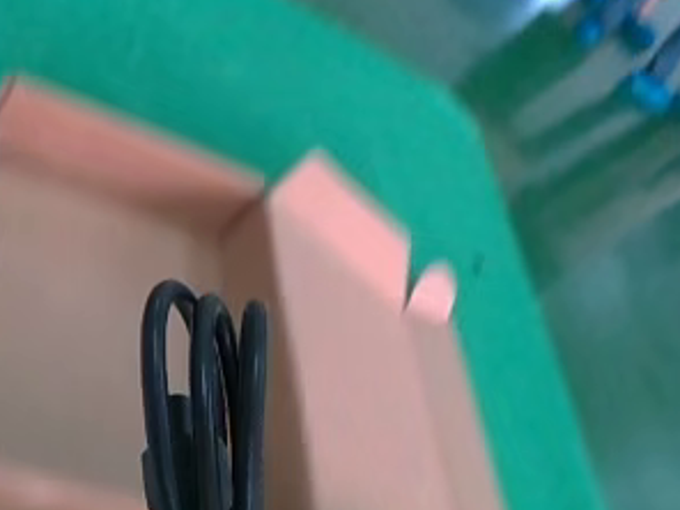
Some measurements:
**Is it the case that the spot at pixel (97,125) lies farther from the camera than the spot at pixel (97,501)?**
yes

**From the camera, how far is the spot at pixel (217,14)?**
approx. 0.774 m

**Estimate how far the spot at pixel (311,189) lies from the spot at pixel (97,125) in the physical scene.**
approx. 0.158 m

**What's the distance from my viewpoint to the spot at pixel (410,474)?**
approx. 0.577 m

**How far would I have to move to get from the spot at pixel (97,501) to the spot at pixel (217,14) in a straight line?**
approx. 0.514 m

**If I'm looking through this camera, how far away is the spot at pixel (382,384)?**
approx. 0.609 m

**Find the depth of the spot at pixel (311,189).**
approx. 0.613 m

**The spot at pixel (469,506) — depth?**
approx. 0.603 m

